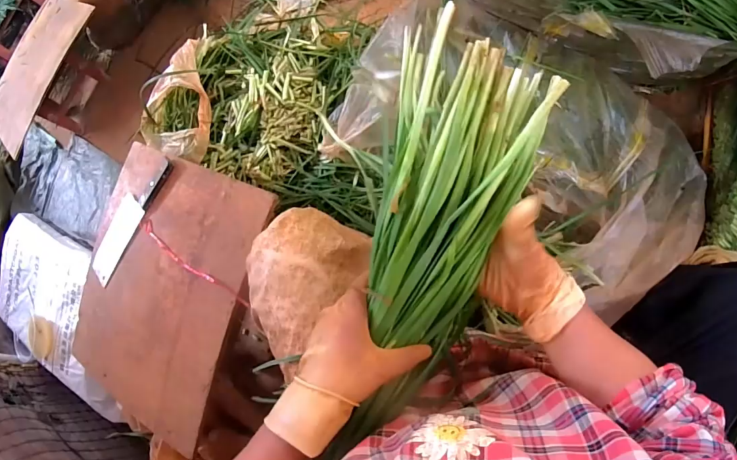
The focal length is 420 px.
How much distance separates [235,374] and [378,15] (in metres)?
0.87

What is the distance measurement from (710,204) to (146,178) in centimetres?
107.2

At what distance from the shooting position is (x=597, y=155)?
61.5 centimetres

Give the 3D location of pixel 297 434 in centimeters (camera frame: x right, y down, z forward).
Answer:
(-5.7, 15.3, 28.3)

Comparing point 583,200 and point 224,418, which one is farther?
point 224,418

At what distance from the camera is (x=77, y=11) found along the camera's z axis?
87.7 centimetres

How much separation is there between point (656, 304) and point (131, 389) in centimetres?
83.9

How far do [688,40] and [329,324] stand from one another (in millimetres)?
568

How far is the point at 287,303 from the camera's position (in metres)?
0.43

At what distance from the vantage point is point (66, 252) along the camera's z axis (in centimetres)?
81.7

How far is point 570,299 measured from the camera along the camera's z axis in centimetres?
31.1

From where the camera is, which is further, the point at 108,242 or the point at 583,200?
the point at 108,242

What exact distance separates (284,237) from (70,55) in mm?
1539

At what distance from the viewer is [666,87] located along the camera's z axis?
0.70m

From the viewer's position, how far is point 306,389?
0.989 ft

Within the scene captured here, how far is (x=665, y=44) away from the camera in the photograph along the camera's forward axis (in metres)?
0.41

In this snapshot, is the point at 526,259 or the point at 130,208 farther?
the point at 130,208

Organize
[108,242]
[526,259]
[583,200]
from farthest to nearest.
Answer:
1. [108,242]
2. [583,200]
3. [526,259]

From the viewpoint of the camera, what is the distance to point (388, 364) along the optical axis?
31.8cm

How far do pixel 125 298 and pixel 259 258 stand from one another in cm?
37.3

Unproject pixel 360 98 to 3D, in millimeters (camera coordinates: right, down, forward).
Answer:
(-14, -200, 613)

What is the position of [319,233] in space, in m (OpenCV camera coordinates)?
(-0.054, 0.004, 0.459)

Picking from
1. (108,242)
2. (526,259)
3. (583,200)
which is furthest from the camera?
(108,242)
